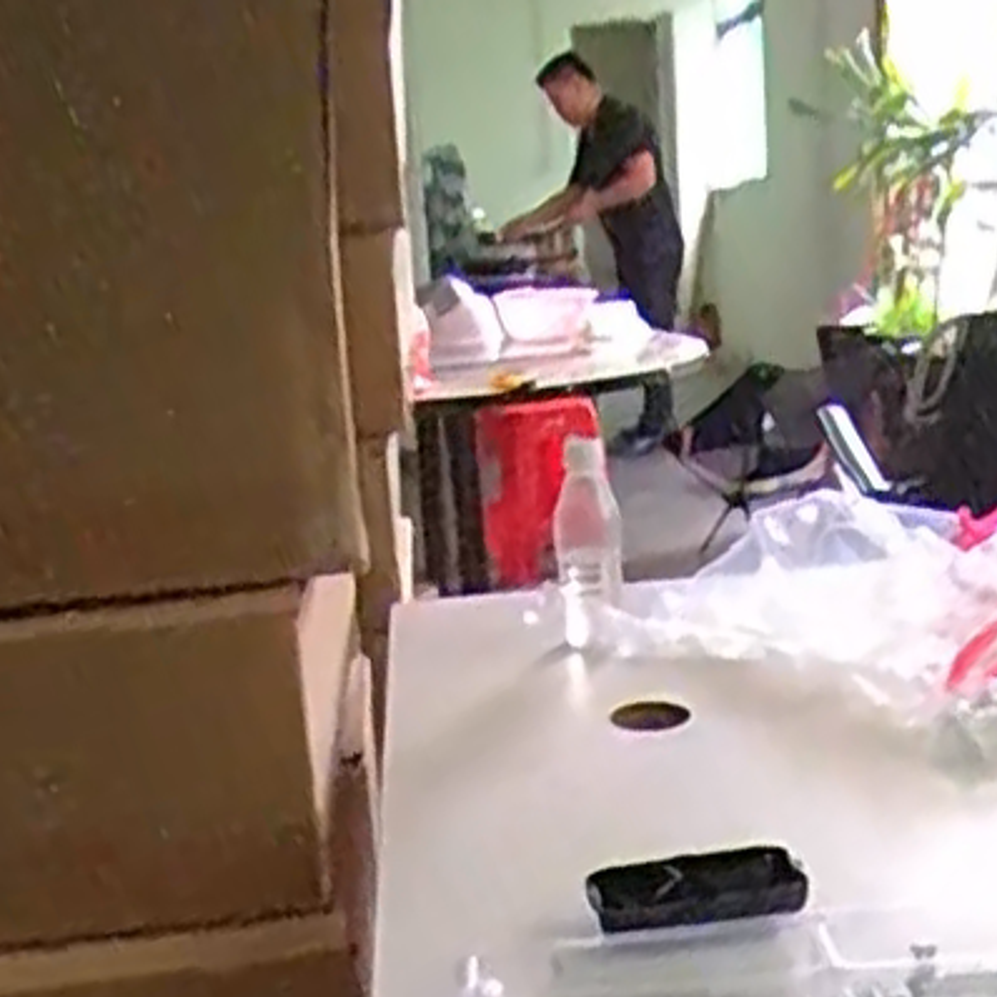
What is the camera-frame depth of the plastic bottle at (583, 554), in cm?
123.3
